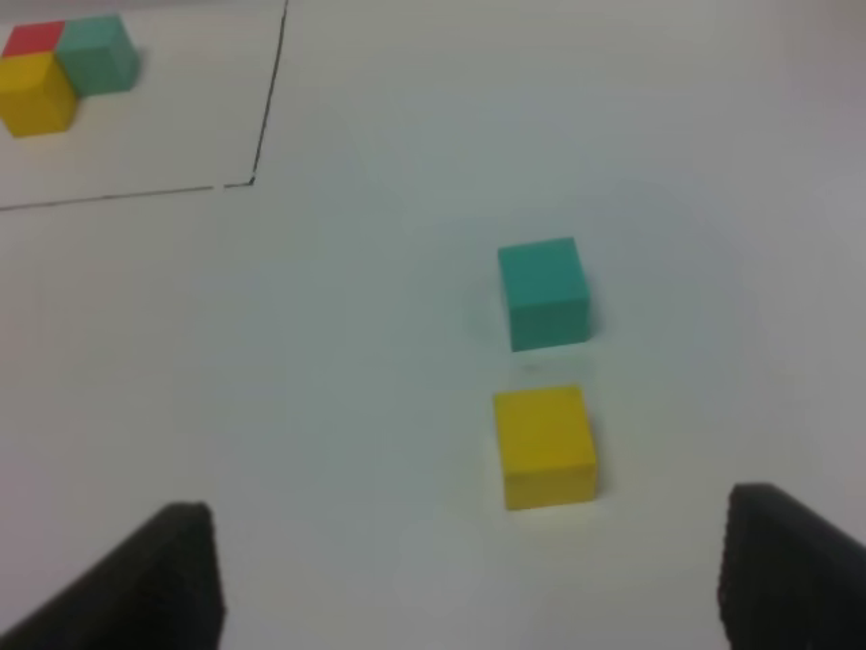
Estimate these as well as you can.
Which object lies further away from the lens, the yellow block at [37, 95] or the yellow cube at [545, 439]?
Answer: the yellow block
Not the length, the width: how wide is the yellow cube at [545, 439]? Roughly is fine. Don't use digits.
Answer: four centimetres
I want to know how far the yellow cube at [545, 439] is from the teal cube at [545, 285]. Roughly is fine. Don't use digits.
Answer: eight centimetres
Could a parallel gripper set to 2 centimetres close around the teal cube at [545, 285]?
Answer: no
